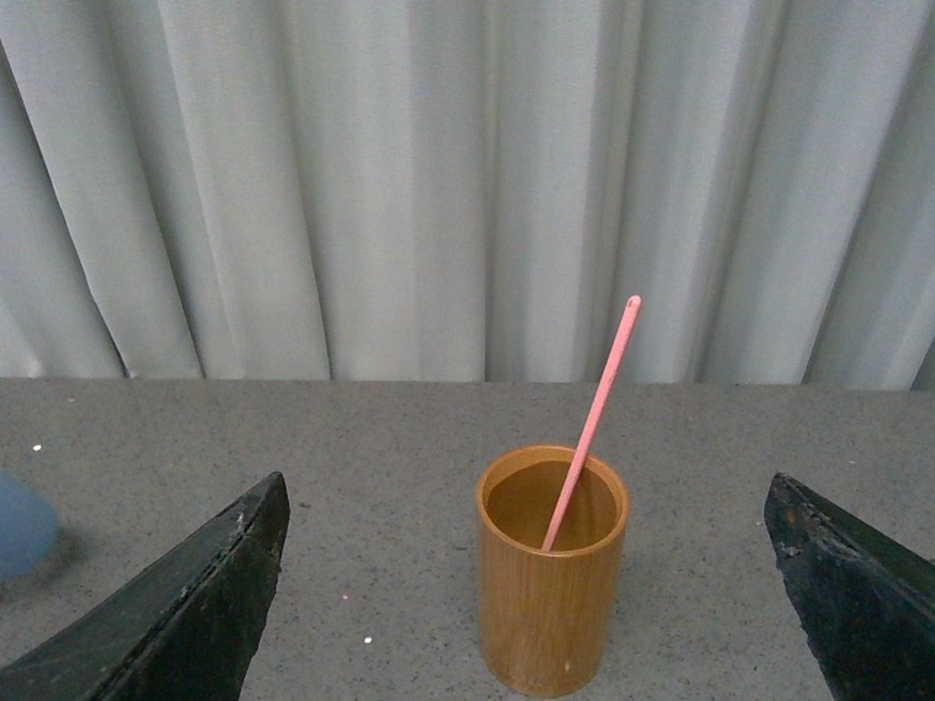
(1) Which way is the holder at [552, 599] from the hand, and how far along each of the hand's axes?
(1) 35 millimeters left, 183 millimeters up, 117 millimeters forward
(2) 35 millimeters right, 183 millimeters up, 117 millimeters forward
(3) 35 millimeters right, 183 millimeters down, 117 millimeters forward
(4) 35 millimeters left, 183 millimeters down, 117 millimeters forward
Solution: (3) 35 millimeters right, 183 millimeters down, 117 millimeters forward
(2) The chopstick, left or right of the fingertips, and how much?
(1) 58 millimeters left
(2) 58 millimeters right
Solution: (2) 58 millimeters right
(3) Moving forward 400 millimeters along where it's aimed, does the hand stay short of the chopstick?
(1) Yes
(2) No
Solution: (2) No
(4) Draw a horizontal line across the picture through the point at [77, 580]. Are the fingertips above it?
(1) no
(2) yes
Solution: (2) yes
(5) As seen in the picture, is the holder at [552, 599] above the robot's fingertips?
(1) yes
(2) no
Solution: (2) no
